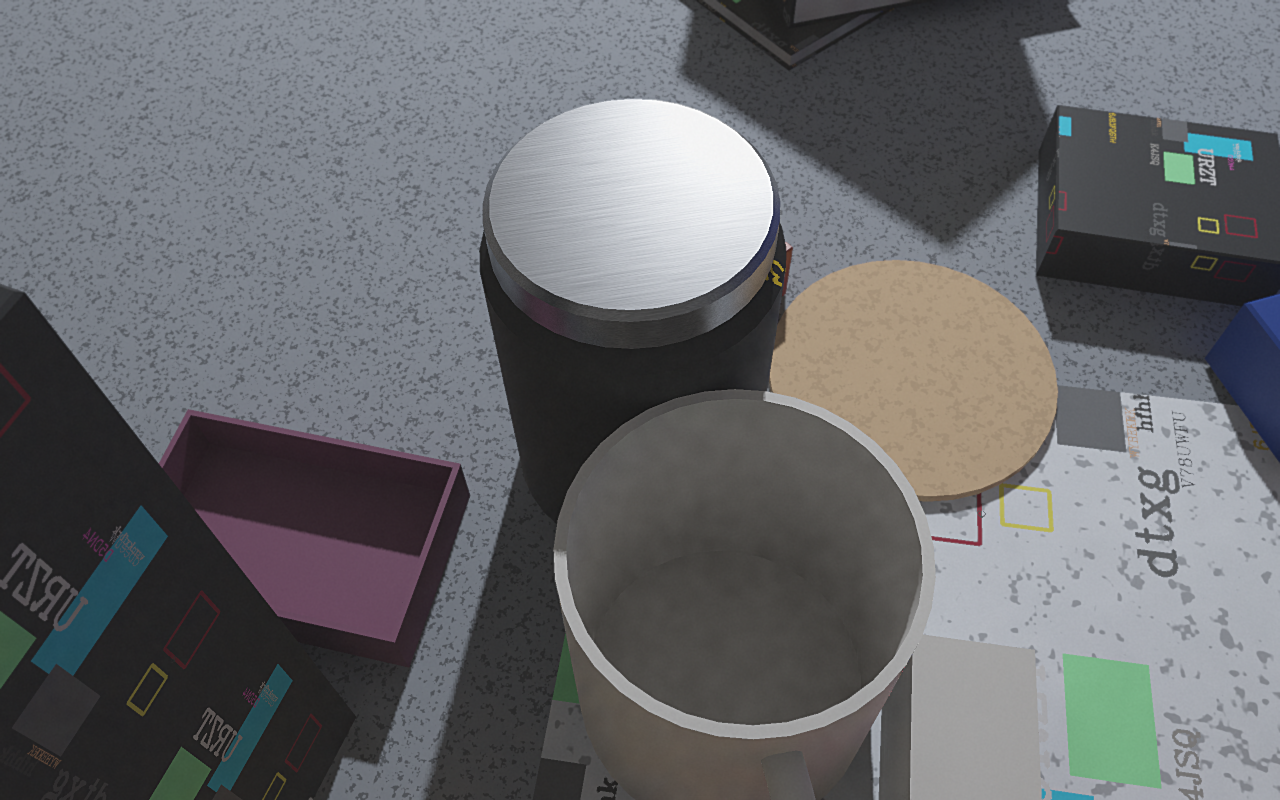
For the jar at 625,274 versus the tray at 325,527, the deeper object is the tray.
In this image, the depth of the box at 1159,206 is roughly 412 millimeters.
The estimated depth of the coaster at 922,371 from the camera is 399 millimeters.
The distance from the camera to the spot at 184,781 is 249 millimeters.
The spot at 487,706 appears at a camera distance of 340 millimeters.
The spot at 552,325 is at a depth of 269 millimeters.
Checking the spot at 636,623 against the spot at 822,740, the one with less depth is the spot at 822,740.
